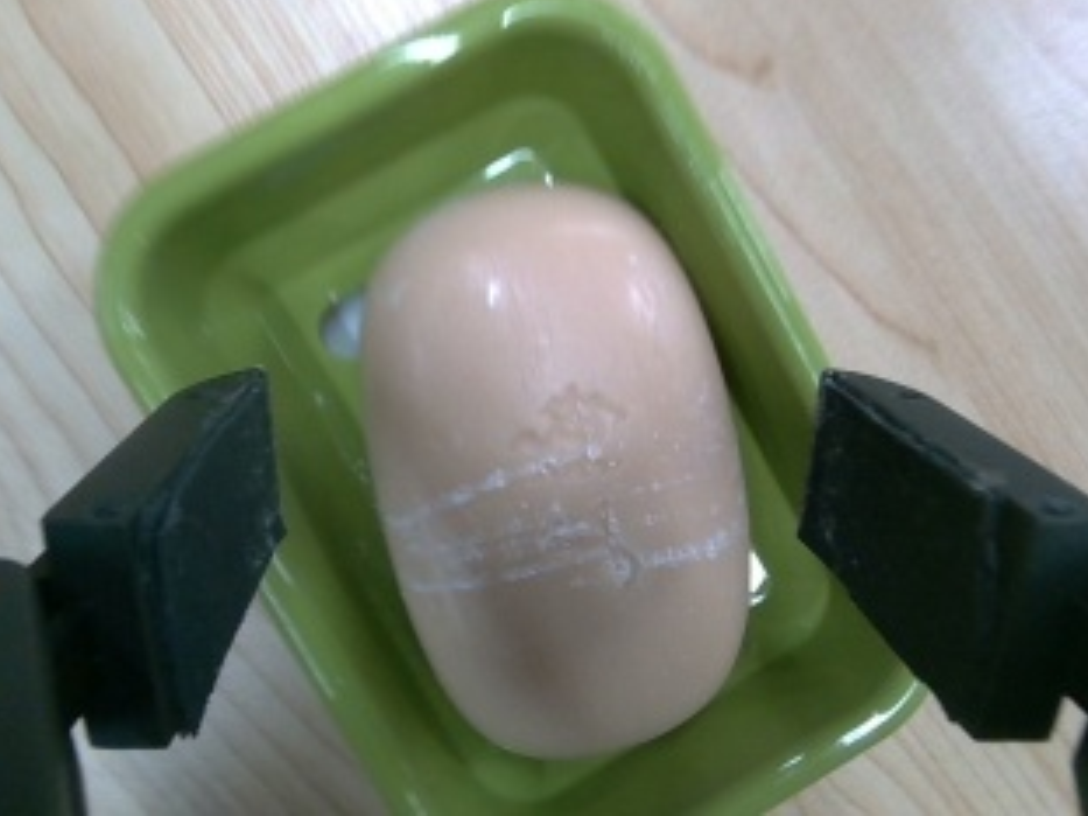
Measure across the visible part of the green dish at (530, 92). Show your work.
Physical size ≈ 9.1 cm
Edge pixels: (267, 604), (797, 304)
Apparent size = √((797 − 267)² + (604 − 304)²) = 609 px
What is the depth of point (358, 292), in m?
0.14
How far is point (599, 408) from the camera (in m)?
0.11
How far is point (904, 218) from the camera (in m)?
0.15
